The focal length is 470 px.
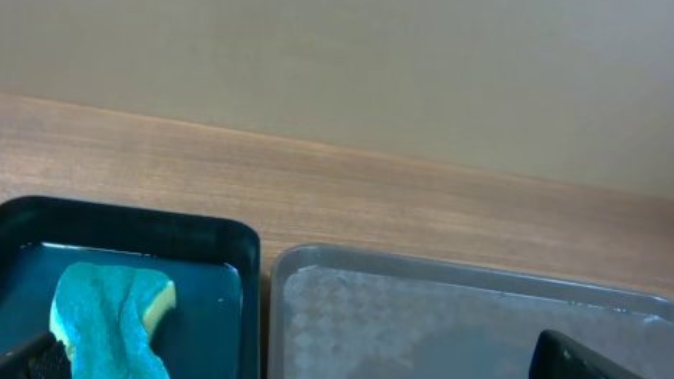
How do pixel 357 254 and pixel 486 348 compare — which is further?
pixel 357 254

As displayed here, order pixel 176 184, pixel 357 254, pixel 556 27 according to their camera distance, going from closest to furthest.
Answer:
pixel 357 254
pixel 176 184
pixel 556 27

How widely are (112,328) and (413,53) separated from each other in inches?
18.30

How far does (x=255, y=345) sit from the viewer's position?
275 mm

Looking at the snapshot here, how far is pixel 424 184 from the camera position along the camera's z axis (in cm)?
58.9

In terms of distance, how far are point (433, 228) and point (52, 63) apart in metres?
0.471

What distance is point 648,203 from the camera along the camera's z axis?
0.729m

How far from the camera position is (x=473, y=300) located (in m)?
0.408

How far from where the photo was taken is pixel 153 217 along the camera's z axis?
331 mm

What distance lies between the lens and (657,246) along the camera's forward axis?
60.0cm

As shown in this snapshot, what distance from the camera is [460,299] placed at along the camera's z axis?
1.329ft

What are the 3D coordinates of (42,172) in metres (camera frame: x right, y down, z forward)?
(-0.273, -0.015, 0.410)

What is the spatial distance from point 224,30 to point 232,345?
0.371 m

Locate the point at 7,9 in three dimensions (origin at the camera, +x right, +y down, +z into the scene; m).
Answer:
(-0.359, -0.197, 0.479)

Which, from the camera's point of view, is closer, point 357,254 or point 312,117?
point 357,254

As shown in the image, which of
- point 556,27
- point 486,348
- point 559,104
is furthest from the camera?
point 559,104

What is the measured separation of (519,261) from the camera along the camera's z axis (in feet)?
1.594

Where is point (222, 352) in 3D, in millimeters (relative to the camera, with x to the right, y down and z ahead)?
(-74, 105, 294)

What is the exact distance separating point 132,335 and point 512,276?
1.067 ft

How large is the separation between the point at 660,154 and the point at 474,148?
0.291 m

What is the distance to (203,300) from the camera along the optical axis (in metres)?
0.327

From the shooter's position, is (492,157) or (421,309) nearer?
(421,309)

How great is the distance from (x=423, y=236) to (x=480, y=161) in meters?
0.244
